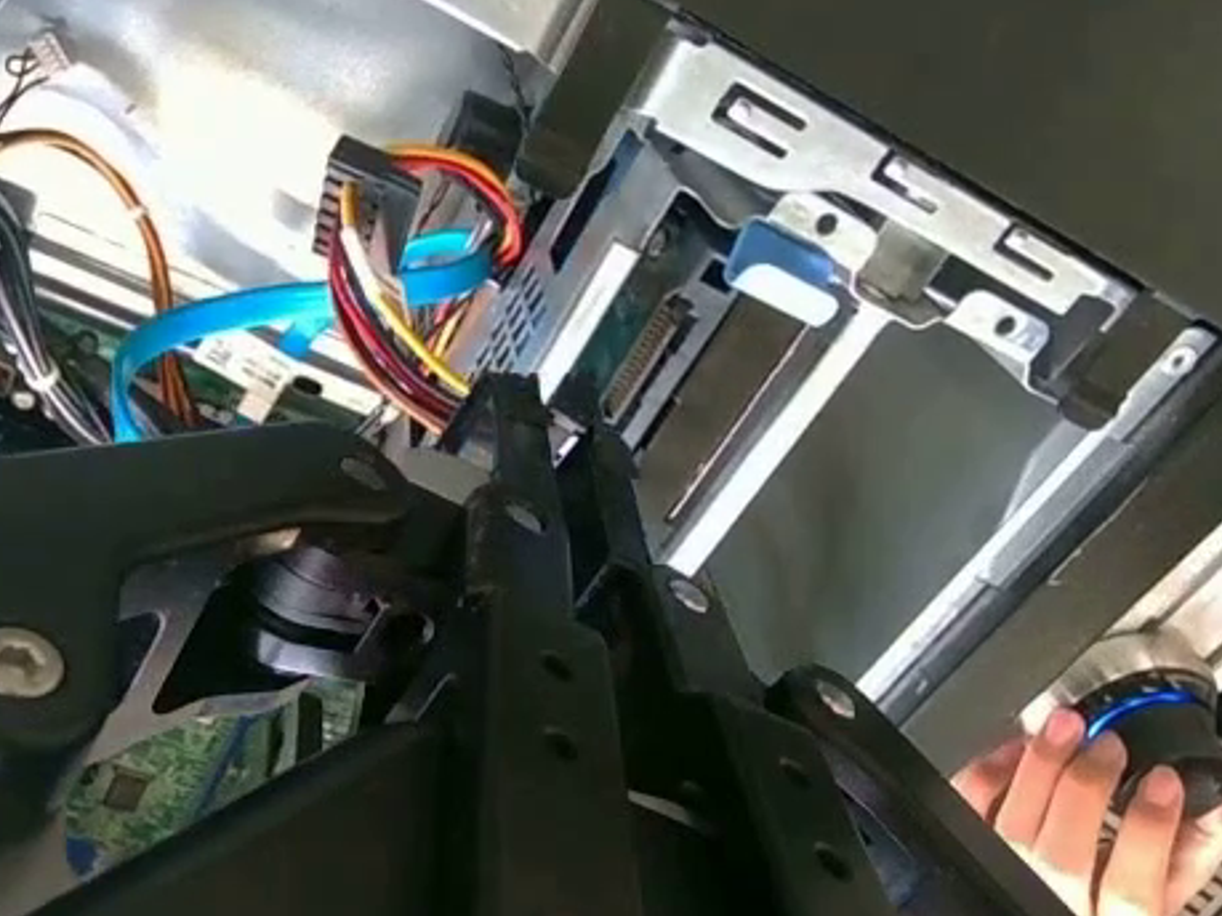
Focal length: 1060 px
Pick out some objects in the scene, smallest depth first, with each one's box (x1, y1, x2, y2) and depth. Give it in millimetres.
1. green circuit board: [572, 213, 700, 402]; 171 mm
2. green circuit board: [64, 682, 362, 876]; 418 mm

